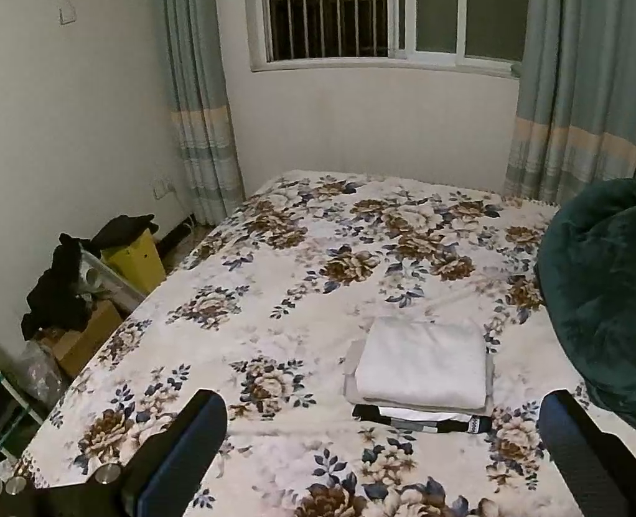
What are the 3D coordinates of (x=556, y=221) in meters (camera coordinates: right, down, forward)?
(0.713, -0.123, 0.990)

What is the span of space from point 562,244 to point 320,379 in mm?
774

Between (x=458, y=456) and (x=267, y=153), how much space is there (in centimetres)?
197.2

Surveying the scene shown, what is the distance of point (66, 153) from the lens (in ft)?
5.550

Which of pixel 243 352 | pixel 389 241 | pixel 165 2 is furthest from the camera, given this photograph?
pixel 165 2

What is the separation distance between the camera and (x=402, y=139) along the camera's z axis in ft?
5.991

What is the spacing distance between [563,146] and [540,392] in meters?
1.188

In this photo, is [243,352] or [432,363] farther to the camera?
[243,352]

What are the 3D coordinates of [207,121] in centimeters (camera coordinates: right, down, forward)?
(-67.8, -81.4, 212.0)

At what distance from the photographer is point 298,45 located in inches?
79.27

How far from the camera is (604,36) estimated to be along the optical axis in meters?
1.034

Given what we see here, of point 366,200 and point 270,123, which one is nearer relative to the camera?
point 366,200

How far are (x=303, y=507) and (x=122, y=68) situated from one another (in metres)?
2.306

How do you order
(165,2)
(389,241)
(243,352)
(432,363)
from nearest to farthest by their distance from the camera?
(432,363)
(243,352)
(389,241)
(165,2)

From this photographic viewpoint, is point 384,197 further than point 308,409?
Yes

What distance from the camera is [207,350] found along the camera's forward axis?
101.9 centimetres

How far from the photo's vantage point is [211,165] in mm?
2316

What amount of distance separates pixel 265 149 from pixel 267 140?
2.30 inches

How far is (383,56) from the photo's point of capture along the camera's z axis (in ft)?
5.956

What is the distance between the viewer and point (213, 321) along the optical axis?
3.659 ft

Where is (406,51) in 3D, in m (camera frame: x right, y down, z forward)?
(0.404, -1.053, 1.684)

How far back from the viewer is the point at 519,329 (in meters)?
0.947

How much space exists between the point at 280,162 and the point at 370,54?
2.685 ft
